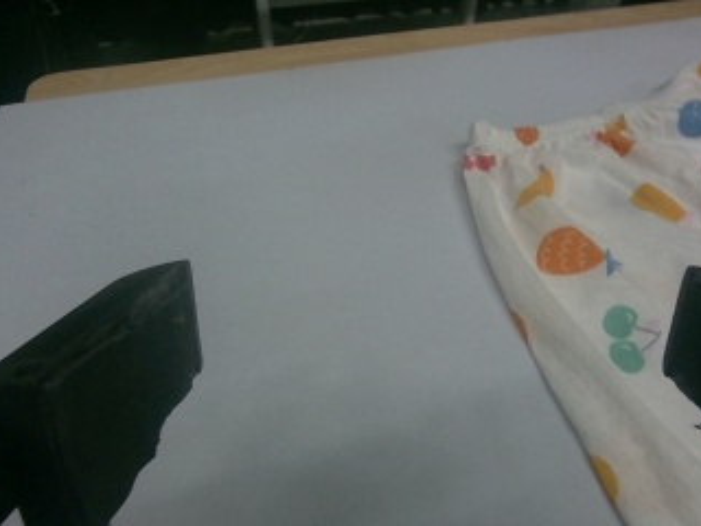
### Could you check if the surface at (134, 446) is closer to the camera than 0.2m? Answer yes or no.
Yes.

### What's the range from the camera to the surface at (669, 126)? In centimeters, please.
It's roughly 28.8cm from the lens.

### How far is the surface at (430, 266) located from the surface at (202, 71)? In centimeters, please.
I get 30.8cm.

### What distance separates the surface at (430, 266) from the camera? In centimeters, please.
Looks like 22.3cm.

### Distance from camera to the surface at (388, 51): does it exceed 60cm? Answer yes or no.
No.

